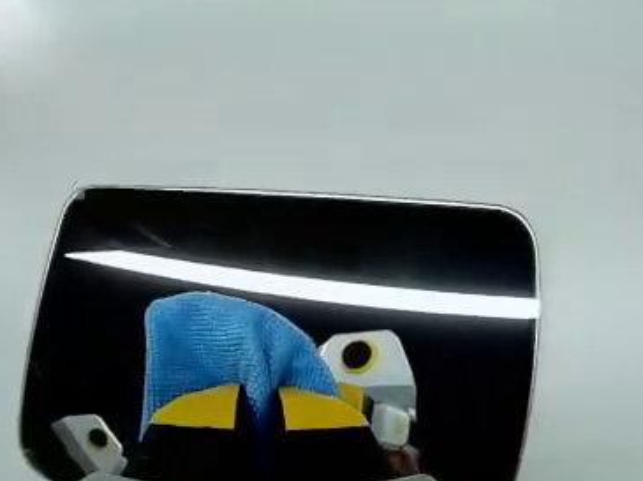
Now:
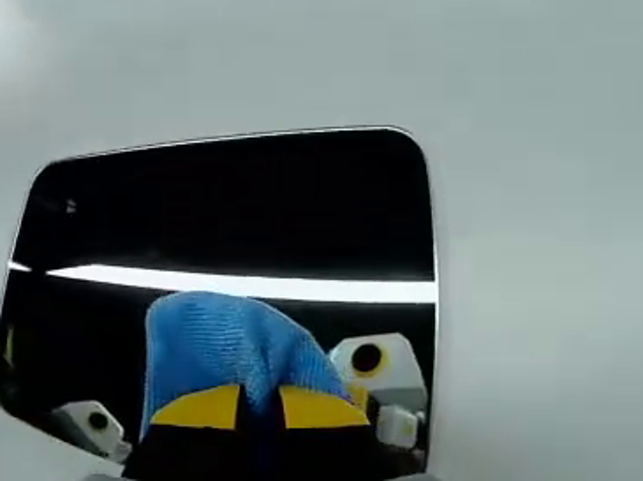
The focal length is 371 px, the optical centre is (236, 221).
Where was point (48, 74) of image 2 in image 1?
[75, 68]
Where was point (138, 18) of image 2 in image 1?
[184, 14]
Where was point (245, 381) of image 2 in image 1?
on the gripper
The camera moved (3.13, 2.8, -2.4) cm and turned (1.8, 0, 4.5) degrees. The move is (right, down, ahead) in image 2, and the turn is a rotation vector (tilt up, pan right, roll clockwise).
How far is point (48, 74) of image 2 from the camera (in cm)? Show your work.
Same point in image 1: (75, 68)
Lens distortion: too large to triangulate
Depth by eye ≈ 27.1 cm
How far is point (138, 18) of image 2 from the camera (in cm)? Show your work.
Same point in image 1: (184, 14)
Lens distortion: too large to triangulate
Depth by eye ≈ 25.6 cm
